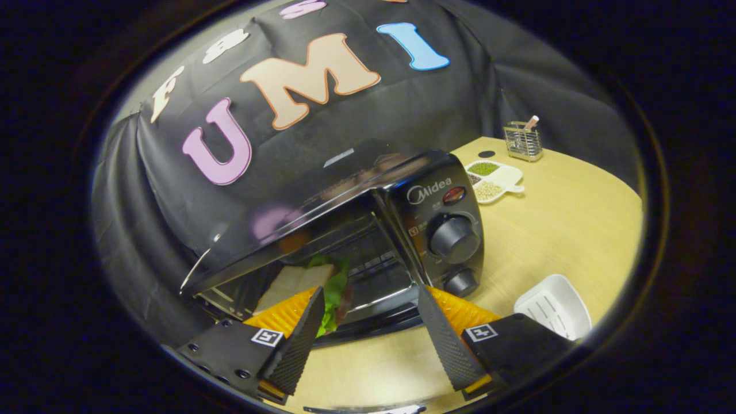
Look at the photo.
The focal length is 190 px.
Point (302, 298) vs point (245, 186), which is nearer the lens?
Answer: point (302, 298)
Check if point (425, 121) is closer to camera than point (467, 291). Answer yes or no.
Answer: no
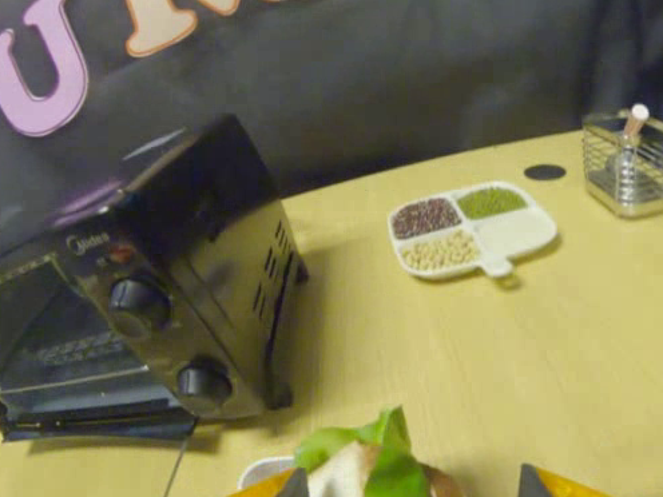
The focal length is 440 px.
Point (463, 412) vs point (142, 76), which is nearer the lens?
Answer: point (463, 412)
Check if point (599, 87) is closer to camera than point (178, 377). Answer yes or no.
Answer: no
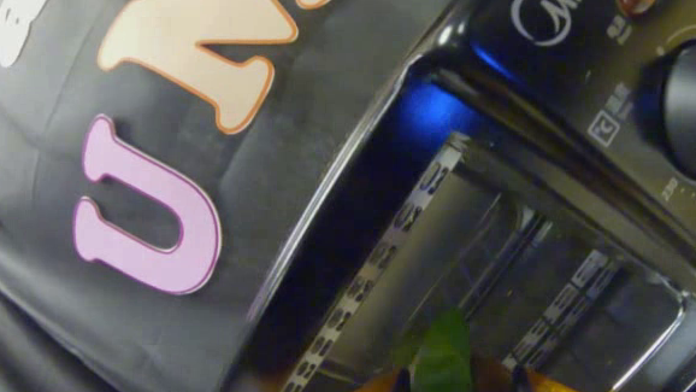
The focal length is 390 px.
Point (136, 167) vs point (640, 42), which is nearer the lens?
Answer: point (640, 42)
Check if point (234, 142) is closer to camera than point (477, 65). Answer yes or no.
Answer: no
